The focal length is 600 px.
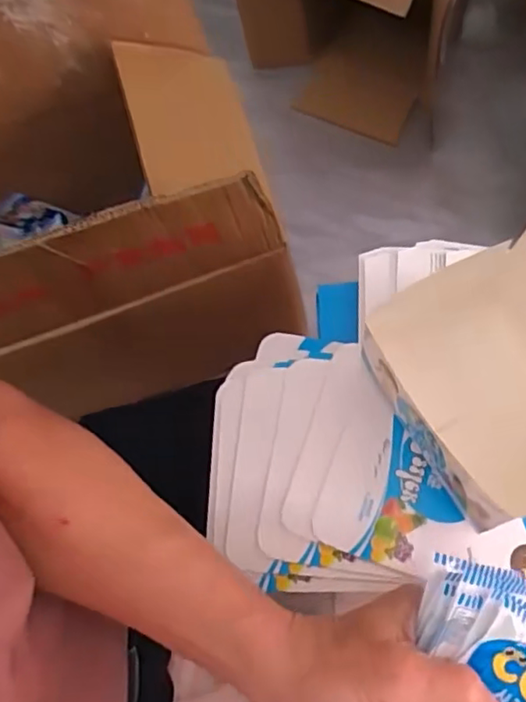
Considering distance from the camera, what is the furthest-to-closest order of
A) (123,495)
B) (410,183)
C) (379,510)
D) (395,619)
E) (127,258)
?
(410,183) → (127,258) → (379,510) → (123,495) → (395,619)

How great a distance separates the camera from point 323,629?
1.042 ft

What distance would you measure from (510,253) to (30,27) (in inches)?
20.40

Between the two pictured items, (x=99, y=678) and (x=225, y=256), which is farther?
(x=225, y=256)

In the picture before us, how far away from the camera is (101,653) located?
379mm

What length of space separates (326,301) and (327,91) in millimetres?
989

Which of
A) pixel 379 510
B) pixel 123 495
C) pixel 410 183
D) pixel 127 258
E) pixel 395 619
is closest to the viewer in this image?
pixel 395 619

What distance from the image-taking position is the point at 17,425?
36.9 cm

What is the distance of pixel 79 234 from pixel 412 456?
0.315 meters

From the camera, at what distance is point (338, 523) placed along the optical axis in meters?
0.395

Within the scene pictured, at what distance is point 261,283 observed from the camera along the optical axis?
2.094 feet

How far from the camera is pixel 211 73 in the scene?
0.681 m

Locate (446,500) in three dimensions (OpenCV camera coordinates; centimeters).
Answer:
(12.5, 10.0, 38.8)

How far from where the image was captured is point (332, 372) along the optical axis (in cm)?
43.2

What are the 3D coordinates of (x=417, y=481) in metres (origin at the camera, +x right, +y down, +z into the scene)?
(0.106, 0.088, 0.394)

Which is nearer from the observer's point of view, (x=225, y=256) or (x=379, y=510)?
(x=379, y=510)

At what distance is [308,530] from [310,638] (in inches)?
3.61

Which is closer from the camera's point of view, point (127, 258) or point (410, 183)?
point (127, 258)

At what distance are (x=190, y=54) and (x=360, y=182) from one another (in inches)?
24.33

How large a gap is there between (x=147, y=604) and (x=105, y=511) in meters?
0.056

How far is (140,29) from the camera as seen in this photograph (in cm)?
63.7

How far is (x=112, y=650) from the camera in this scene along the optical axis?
15.10 inches

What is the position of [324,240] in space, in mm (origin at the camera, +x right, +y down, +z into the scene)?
(131, -221, 1211)
